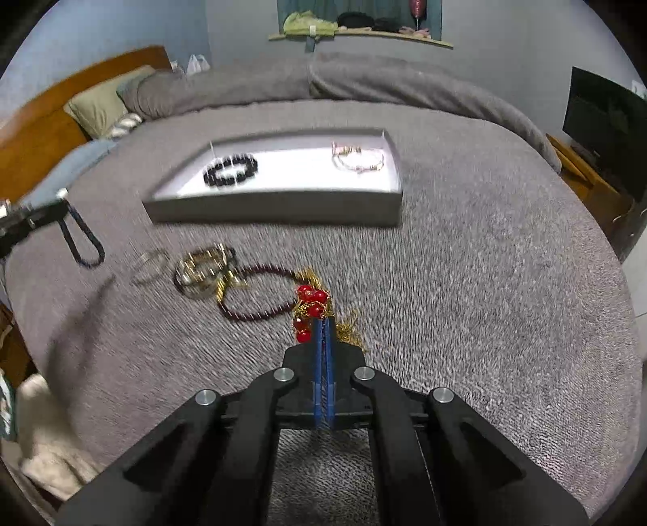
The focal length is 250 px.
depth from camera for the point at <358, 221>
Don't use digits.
twenty-two centimetres
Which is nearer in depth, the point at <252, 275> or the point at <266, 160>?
the point at <252, 275>
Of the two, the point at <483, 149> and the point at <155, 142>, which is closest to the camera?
the point at <483, 149>
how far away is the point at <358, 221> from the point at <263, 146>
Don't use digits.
twenty-four centimetres
